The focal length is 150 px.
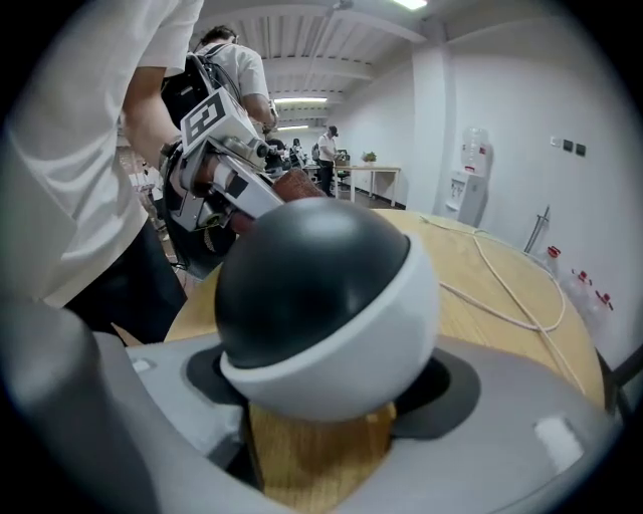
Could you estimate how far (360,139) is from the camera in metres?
2.925

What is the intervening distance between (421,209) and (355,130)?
275.5cm

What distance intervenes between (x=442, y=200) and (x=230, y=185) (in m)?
2.085

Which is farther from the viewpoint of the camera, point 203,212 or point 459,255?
point 459,255

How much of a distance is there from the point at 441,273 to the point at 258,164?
27.5 centimetres

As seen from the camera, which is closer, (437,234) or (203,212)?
(203,212)

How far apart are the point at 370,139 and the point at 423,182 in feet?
5.873

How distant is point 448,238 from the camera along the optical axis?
0.770ft

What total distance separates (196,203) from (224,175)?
0.054 m

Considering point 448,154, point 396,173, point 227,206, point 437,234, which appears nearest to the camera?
point 227,206

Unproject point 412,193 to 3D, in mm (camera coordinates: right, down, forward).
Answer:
(1186, -842, 1830)

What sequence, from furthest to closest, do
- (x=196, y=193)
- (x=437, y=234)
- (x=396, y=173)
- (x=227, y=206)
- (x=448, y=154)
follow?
1. (x=396, y=173)
2. (x=448, y=154)
3. (x=437, y=234)
4. (x=227, y=206)
5. (x=196, y=193)

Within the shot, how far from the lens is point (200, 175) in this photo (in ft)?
0.405

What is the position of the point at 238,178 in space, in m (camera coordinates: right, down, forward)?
(-0.079, -0.069, 0.117)

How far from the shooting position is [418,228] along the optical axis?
274 millimetres

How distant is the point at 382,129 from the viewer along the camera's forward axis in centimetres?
219.7

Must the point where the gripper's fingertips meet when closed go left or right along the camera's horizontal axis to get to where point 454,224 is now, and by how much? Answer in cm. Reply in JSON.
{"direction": "right", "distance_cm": 30.4}

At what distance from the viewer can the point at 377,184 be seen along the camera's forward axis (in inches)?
111.59

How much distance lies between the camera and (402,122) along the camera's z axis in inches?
68.51

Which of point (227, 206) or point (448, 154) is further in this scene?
point (448, 154)

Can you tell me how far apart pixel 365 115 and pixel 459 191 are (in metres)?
2.754

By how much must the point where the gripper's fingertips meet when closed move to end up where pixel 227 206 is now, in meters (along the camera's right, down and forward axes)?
(-0.110, -0.111, 0.052)

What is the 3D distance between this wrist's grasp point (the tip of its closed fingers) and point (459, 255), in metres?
0.234

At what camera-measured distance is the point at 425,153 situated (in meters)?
1.450

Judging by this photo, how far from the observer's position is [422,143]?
1.438 metres

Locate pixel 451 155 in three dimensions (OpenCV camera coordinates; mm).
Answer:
(1414, -1121, 1224)
